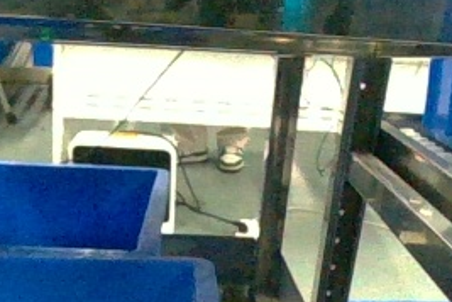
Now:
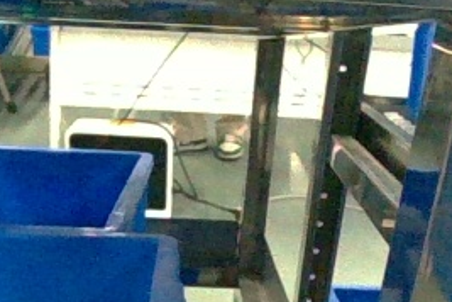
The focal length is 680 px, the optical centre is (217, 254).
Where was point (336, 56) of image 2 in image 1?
[356, 74]
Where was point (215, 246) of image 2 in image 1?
[230, 263]
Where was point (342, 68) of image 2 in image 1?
[362, 85]
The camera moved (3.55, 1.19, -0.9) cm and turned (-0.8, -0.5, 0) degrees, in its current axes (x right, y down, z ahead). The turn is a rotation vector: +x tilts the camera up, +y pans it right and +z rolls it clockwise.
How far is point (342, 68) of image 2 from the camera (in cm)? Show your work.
Match in image 1: (362, 85)
Lens distortion: small
With the camera's turn undone = (362, 85) rotated by (0.8, 0.5, 0) degrees = (369, 75)
Parallax in x = 369 − 342 = 27 px
Pixels from centre = 369 − 217 = 152 px
Depth = (focal length × move right − pixels from centre × move ahead) / parallax = (680 × 3.55 − 152 × (-0.9)) / 27 = (2414 − (-136.8)) / 27 = 2550.8 / 27 = 94.5 cm
